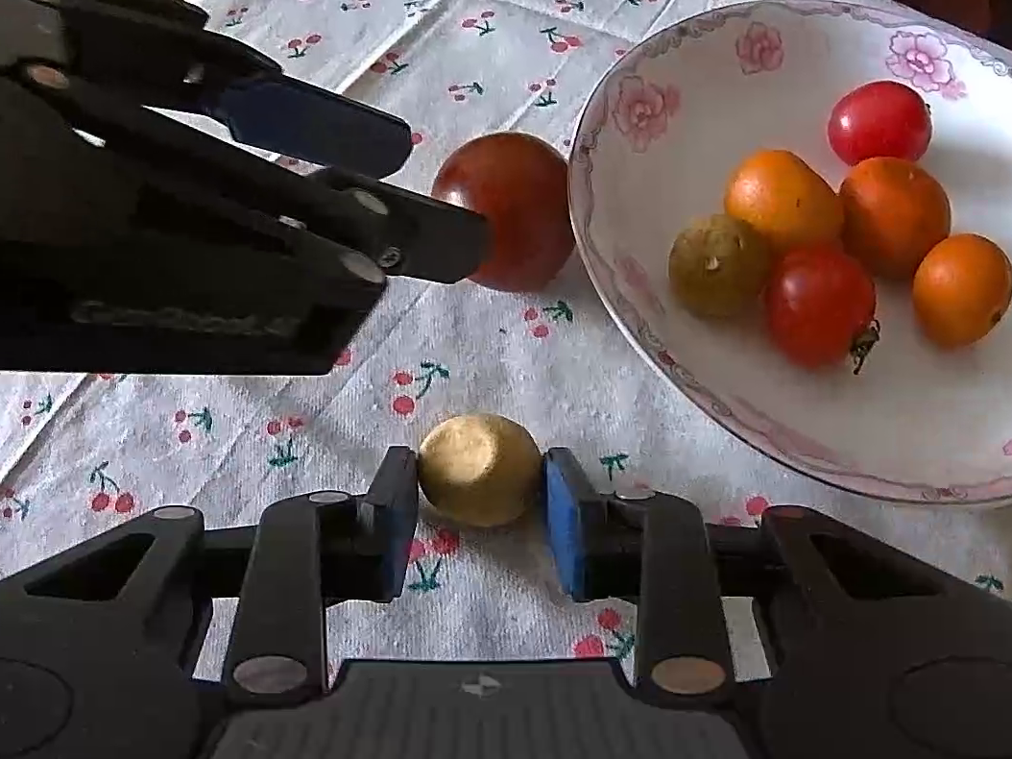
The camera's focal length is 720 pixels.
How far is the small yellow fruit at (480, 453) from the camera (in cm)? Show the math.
Actual size ~ 2.5 cm
Opposite edges: (480, 413), (480, 529)
Apparent size = 529 - 413 = 116 px
Distance = focal length * actual size / apparent size = 720 * 2.5 / 116 = 15.5 cm
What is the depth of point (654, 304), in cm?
17.5
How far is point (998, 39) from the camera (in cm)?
30.5
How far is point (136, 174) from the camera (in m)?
0.086
